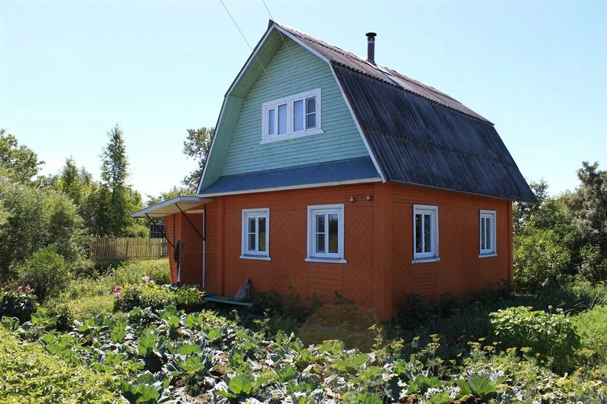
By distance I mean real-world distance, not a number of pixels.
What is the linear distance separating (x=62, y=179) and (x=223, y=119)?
2959 cm

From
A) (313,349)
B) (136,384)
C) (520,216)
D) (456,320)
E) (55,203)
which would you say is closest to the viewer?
(136,384)

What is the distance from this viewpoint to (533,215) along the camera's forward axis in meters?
21.9

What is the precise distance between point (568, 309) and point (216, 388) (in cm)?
856

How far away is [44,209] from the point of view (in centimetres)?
1659

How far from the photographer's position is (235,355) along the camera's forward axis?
676cm

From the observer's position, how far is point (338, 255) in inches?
430

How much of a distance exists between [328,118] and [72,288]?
849 centimetres

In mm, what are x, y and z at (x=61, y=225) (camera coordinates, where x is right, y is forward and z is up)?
(-9500, 18688, -921)

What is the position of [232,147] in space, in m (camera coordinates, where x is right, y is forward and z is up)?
(-2.11, 14.17, 1.62)

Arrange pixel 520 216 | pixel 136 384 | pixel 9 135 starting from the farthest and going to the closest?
pixel 9 135 → pixel 520 216 → pixel 136 384

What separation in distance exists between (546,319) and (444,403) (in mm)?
2707

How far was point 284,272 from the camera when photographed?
12016 mm

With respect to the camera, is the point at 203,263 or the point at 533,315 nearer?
the point at 533,315

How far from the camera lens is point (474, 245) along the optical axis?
13336mm

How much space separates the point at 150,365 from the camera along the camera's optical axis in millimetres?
7191

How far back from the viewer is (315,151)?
11.8 metres

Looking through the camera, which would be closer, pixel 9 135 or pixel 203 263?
pixel 203 263

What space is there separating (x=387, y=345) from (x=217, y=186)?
7811 mm

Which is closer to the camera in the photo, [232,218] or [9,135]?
[232,218]

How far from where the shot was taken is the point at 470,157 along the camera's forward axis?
13531mm

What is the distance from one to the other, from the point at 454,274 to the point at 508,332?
5.39m

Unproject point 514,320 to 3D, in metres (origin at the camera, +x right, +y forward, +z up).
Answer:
(3.11, 7.00, -1.74)
